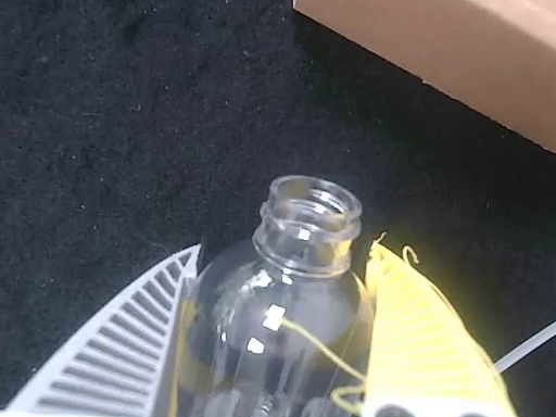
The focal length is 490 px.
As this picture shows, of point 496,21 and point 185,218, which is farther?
point 185,218

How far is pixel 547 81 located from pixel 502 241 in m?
0.057

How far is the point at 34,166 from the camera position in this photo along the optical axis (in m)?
0.157

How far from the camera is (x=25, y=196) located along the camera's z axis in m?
0.157

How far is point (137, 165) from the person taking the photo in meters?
0.160

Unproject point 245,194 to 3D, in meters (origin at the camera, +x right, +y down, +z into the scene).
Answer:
(-0.011, -0.004, 0.162)

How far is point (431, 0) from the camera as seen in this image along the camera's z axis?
12.3 centimetres

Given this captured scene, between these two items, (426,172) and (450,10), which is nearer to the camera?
(450,10)

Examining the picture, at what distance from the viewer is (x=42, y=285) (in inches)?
6.14

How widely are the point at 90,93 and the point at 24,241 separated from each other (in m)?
0.051

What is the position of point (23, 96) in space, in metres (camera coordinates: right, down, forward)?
(-0.082, -0.036, 0.158)

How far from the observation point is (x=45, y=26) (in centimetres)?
16.0

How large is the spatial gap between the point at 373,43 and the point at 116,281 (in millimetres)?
112

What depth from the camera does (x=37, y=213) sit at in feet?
0.515

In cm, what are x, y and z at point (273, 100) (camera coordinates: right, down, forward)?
(-0.2, -3.6, 16.4)

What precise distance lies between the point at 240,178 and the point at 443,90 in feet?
0.244

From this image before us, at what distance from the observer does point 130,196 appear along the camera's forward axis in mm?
159

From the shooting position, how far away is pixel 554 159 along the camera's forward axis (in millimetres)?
170

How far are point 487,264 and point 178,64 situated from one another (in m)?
0.123

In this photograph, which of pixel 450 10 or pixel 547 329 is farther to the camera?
pixel 547 329

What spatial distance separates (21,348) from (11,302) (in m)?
0.014
